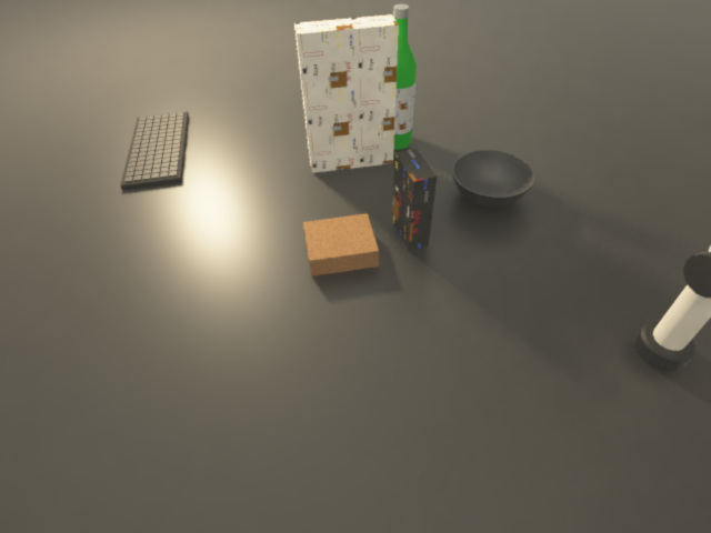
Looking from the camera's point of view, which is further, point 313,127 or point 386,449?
point 313,127

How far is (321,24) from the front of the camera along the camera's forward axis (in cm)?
87.4

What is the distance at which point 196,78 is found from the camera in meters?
1.412

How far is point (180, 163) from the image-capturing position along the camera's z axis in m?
1.082

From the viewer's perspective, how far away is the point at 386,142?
104.2 cm

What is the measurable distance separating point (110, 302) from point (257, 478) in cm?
42.2

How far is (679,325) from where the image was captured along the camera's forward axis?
65.5 cm

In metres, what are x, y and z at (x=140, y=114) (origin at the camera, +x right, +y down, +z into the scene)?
(-0.578, -0.408, 1.269)

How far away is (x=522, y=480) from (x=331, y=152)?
73.1 cm

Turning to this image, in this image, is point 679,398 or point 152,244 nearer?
point 679,398

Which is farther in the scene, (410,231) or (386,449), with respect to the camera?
(410,231)

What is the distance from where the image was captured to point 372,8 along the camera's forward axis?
70.04 inches

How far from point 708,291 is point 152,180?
1019 mm

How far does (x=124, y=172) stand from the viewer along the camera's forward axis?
1.063 m

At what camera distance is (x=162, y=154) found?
1.109 m

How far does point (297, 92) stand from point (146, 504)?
3.567ft

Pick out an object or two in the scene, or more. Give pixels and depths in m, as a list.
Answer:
- keyboard [157,151]: 1.114 m
- box [413,198]: 0.799 m

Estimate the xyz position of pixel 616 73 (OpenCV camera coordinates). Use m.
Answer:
(0.752, -0.557, 1.364)
